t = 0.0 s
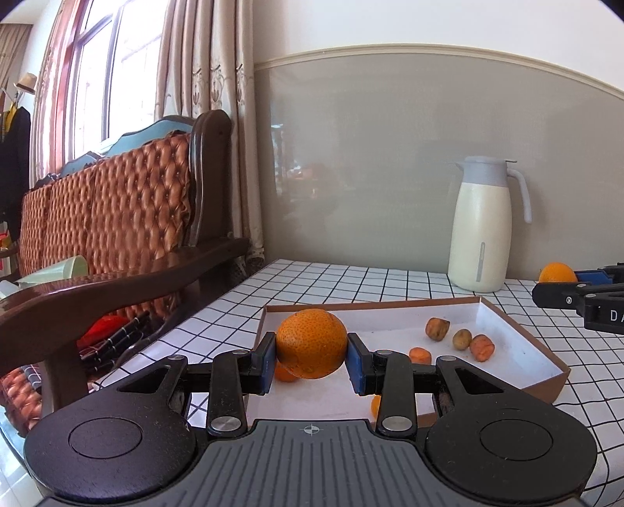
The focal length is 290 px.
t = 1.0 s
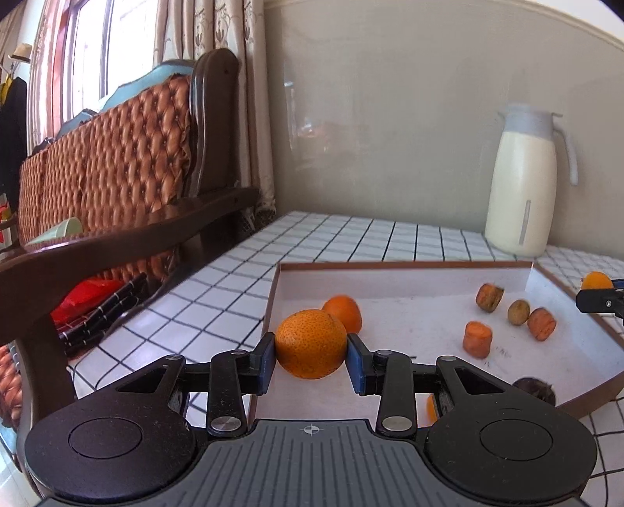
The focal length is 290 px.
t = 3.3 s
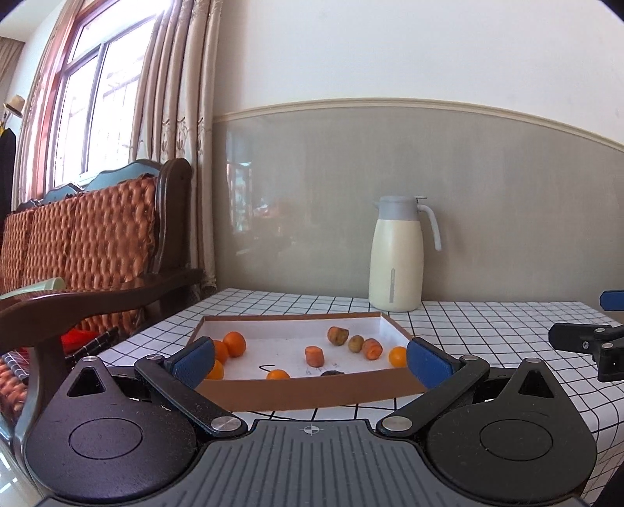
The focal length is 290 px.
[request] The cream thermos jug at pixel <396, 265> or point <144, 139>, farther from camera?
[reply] point <144, 139>
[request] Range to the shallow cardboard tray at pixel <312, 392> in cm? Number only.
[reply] 31.8
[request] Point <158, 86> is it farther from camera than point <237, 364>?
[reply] Yes.
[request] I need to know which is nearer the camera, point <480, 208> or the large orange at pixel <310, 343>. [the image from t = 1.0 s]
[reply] large orange at pixel <310, 343>
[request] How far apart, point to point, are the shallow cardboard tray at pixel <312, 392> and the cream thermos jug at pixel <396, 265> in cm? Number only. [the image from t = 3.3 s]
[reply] 41.2
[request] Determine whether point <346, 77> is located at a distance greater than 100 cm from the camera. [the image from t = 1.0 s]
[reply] No.
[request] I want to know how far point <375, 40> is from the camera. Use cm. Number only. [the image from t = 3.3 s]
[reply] 69.9
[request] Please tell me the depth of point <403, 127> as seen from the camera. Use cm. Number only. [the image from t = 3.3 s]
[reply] 72.4
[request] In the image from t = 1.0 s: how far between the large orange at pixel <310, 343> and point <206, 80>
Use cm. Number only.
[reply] 57.9
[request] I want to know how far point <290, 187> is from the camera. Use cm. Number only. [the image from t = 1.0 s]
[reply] 69.4
